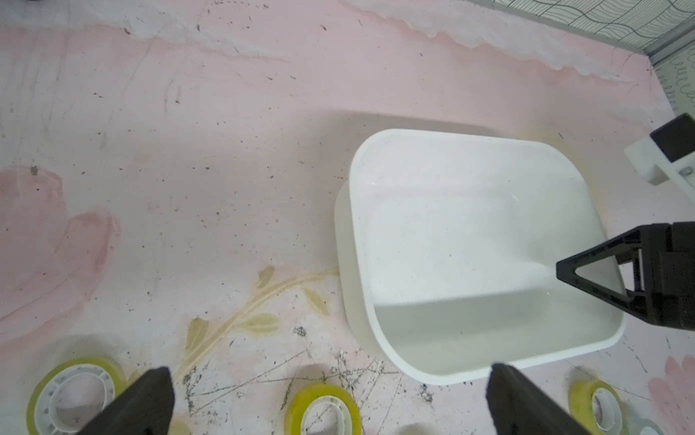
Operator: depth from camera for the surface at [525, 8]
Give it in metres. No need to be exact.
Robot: 0.54 metres
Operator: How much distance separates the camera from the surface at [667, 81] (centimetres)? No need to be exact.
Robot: 67 centimetres
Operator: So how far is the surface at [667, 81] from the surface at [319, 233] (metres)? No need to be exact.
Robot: 0.79 metres
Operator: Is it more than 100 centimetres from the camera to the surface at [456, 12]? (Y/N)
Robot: N
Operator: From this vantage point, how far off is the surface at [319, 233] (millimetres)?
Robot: 278 millimetres
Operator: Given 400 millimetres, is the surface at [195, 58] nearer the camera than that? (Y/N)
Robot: Y
